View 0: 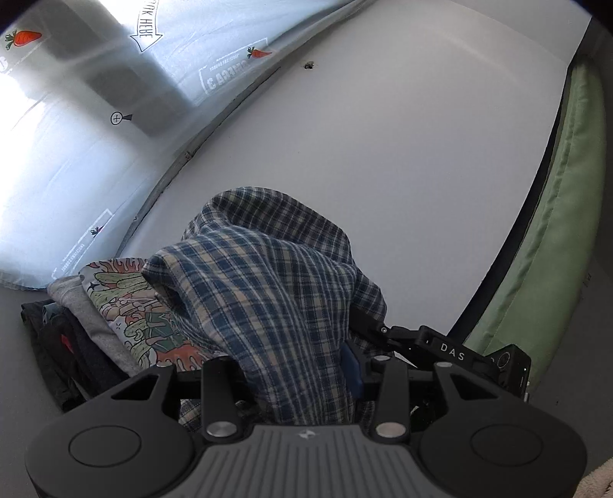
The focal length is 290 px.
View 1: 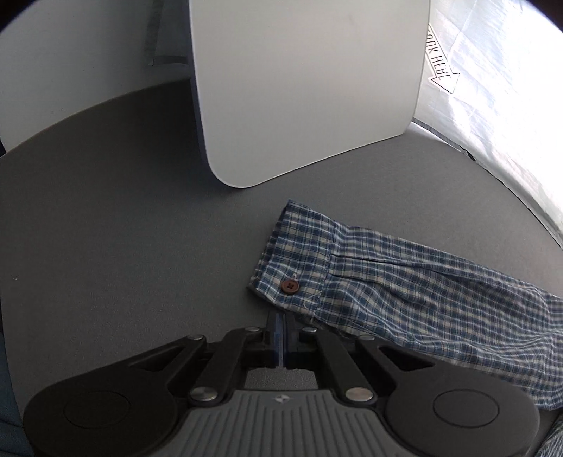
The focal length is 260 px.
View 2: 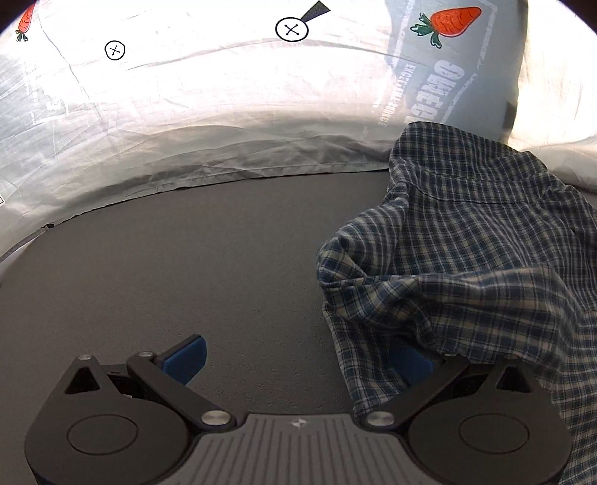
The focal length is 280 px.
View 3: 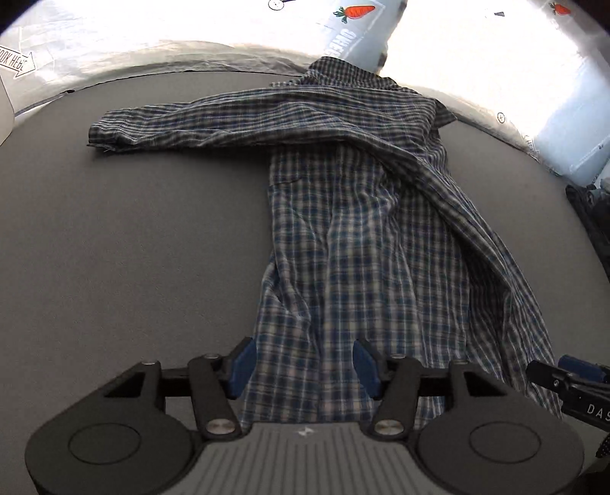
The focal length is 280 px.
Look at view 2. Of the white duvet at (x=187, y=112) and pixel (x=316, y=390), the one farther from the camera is the white duvet at (x=187, y=112).
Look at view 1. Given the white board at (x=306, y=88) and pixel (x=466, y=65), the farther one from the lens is pixel (x=466, y=65).
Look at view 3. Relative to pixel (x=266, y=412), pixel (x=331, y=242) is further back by 5.7 cm.
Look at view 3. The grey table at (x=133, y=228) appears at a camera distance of 21.6 cm.
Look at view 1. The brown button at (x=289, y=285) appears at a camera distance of 18.6 cm.
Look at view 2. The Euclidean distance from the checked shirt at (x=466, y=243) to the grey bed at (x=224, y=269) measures 18.4 cm.
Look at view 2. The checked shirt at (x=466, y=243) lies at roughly 17.9 cm from the camera.
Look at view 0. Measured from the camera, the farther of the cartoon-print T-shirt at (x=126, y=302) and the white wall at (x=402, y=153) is the white wall.
